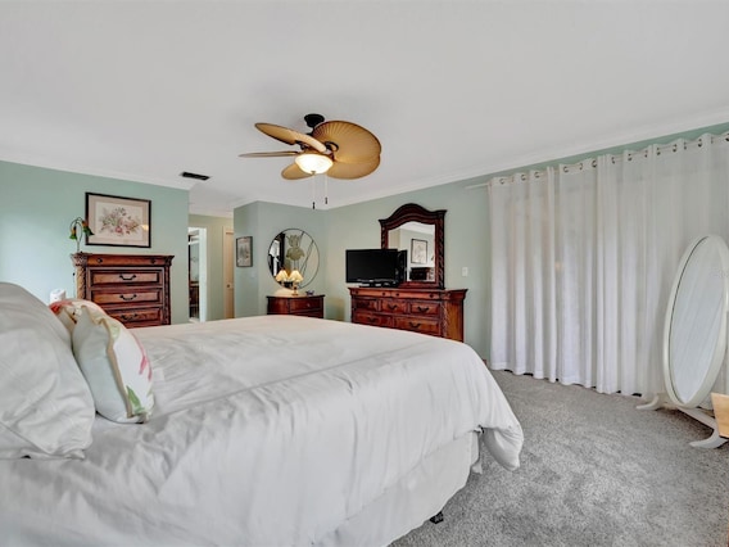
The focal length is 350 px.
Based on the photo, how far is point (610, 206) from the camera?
3.24 meters

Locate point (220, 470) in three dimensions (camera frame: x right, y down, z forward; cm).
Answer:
(-36, 49, 84)

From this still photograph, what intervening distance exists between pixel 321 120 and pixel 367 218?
286 centimetres

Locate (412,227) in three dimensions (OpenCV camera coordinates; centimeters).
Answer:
(65, -63, 482)

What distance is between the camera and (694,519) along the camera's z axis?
162cm

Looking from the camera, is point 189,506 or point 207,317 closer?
point 189,506

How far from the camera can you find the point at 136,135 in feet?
9.78

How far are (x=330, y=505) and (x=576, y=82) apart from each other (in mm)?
2767

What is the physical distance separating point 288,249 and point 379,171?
2197mm

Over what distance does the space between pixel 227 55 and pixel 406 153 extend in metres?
2.04

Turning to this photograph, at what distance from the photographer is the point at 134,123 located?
9.04 feet

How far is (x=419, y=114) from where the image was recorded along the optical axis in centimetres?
275

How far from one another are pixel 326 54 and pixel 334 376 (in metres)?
1.75

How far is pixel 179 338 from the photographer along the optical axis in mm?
1935

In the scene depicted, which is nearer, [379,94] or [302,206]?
[379,94]

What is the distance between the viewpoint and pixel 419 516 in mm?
1426

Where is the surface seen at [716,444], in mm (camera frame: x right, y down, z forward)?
(2167, 1058, 2244)

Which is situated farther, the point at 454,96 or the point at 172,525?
the point at 454,96

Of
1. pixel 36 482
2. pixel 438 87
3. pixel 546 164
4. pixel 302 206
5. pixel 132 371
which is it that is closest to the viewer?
pixel 36 482

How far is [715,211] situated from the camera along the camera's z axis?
2825 millimetres

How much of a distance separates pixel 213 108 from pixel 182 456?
250 centimetres

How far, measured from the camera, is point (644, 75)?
7.47ft

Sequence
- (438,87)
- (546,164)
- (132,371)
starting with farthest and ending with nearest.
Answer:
1. (546,164)
2. (438,87)
3. (132,371)
